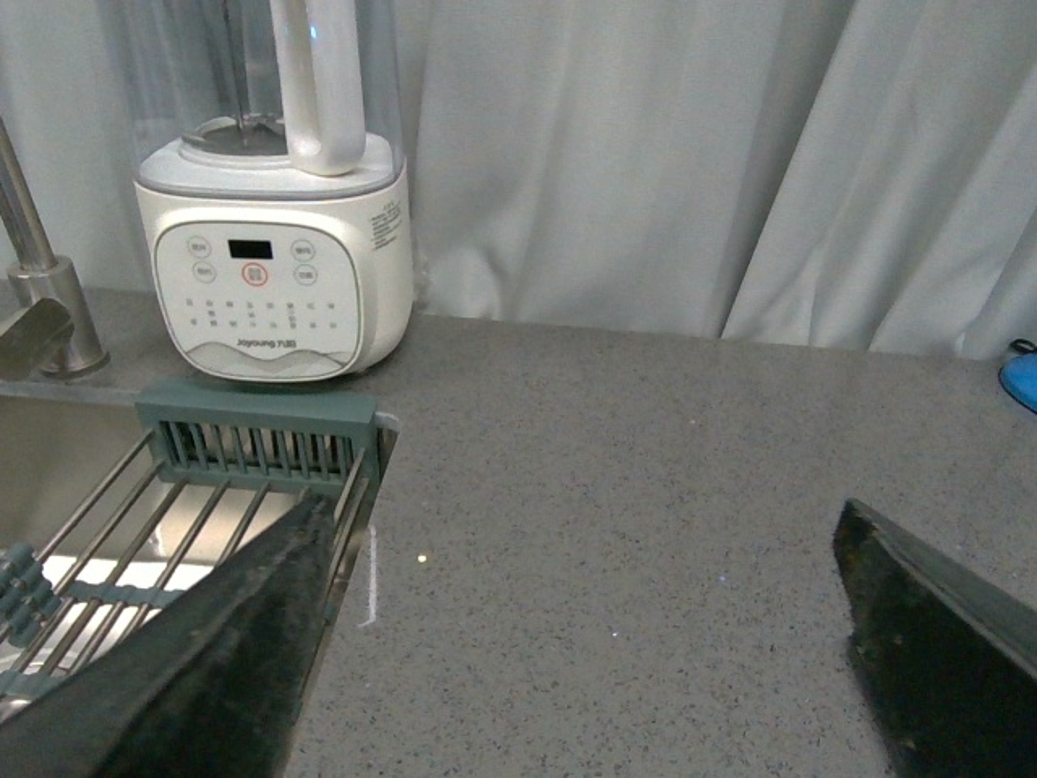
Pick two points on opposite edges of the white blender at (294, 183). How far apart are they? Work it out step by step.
Real size ≈ 19.8 cm
Edges: (137, 197), (404, 174)
Size in pixels = √((404 - 137)² + (197 - 174)²) = 268 px
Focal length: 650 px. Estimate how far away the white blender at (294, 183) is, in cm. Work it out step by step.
Distance from the camera = focal length × real size / size in pixels = 650 × 19.8 / 268 = 48.0 cm
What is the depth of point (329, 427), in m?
0.530
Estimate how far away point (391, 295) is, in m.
0.547
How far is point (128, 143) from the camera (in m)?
0.485
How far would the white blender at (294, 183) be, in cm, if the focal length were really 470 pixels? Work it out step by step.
Distance from the camera = focal length × real size / size in pixels = 470 × 19.8 / 268 = 34.7 cm
